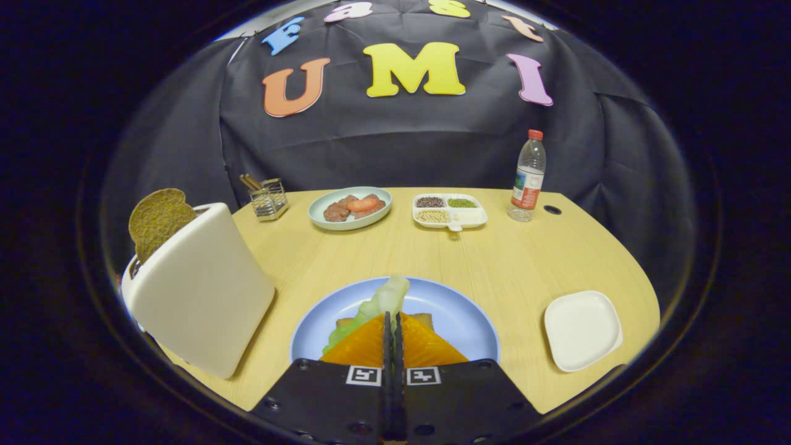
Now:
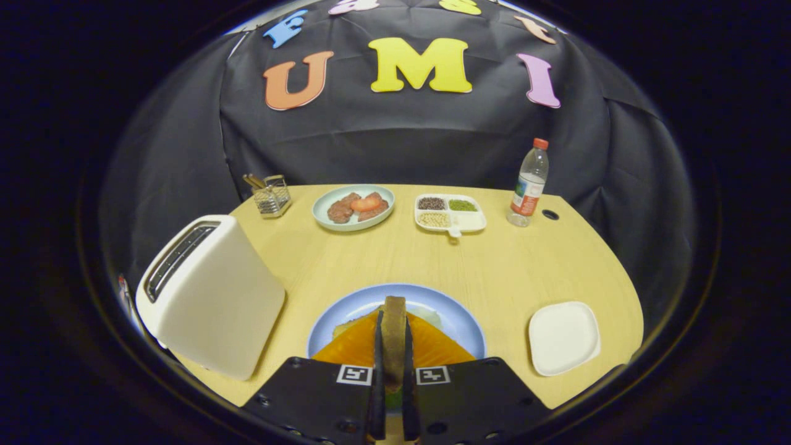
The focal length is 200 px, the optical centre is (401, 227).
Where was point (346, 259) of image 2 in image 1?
[341, 256]
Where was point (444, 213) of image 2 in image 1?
[443, 210]
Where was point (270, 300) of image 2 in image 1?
[258, 294]
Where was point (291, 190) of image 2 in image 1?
[289, 196]
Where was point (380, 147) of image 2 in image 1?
[377, 151]
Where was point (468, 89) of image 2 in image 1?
[462, 91]
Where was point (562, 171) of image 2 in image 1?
[560, 168]
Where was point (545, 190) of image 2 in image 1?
[544, 184]
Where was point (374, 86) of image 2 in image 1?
[370, 91]
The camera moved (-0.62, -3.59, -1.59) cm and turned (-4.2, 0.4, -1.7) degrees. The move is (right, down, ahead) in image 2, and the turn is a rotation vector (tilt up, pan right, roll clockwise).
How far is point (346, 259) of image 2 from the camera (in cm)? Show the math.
Match in image 1: (341, 256)
Lens distortion: small
With the camera's turn undone = (341, 256) rotated by (4.2, -0.4, 1.7) degrees = (339, 239)
Parallax in y = 239 − 259 = -20 px
Pixels from centre = 239 − 227 = 12 px
Depth = (focal length × move down − pixels from centre × move ahead) / parallax = (200 × (-3.59) − 12 × (-1.59)) / (-20) = (-718 − (-19.08)) / (-20) = -698.92 / (-20) = 34.9 cm
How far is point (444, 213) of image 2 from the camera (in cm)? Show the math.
Match in image 1: (443, 210)
Lens distortion: small
With the camera's turn undone = (443, 210) rotated by (4.2, -0.4, 1.7) degrees = (443, 196)
Parallax in y = 196 − 213 = -17 px
Pixels from centre = 196 − 227 = -31 px
Depth = (focal length × move down − pixels from centre × move ahead) / parallax = (200 × (-3.59) − (-31) × (-1.59)) / (-17) = (-718 − 49.29) / (-17) = -767.29 / (-17) = 45.1 cm
